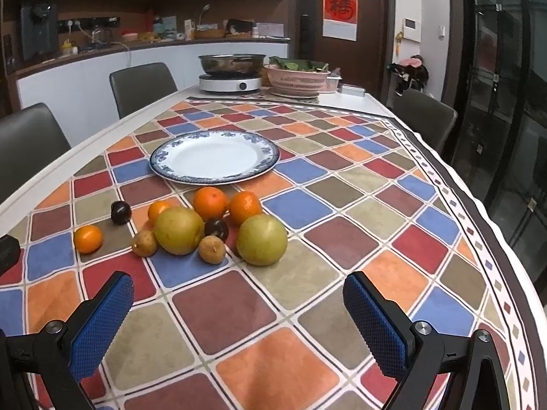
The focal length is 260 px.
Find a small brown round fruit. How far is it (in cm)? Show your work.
Pixel: (210, 249)
Edge pixels: (199, 243), (225, 256)
Span in the image = sqrt((225 - 199)**2 + (256 - 243)**2) = 29 px
Real span ~ 2.7 cm
Distance from the camera = focal length * real span / span in the image = 260 * 2.7 / 29 = 24.2 cm
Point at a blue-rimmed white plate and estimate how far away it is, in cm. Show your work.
Pixel: (201, 157)
Edge pixels: (150, 157), (278, 157)
Span in the image = 278 - 150 = 128 px
Real span ~ 21.5 cm
Distance from the camera = focal length * real span / span in the image = 260 * 21.5 / 128 = 43.7 cm
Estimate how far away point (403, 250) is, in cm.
24.7
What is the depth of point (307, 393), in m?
0.135
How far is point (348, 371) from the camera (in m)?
0.144
